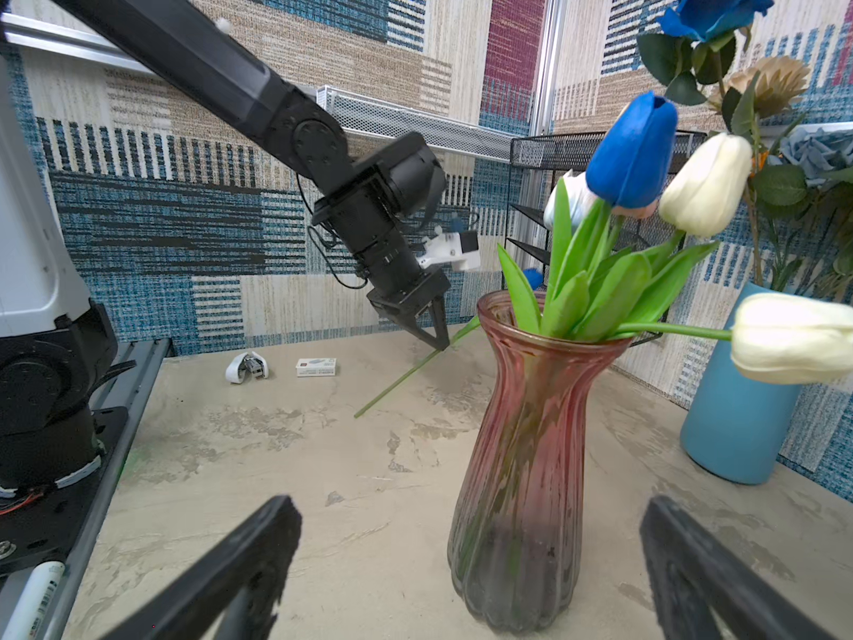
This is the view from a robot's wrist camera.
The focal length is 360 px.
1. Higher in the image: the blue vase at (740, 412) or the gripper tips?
the blue vase at (740, 412)
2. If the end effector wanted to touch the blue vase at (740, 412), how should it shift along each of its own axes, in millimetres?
right: 311, down: 188 and forward: 254
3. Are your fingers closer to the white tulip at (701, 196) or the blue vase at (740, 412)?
white tulip
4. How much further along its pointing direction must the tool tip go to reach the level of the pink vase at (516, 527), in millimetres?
94
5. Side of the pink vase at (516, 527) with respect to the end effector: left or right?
right
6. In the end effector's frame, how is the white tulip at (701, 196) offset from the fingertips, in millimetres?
right: 113, up: 58 and forward: 114
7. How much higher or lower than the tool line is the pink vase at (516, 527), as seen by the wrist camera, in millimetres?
down: 140
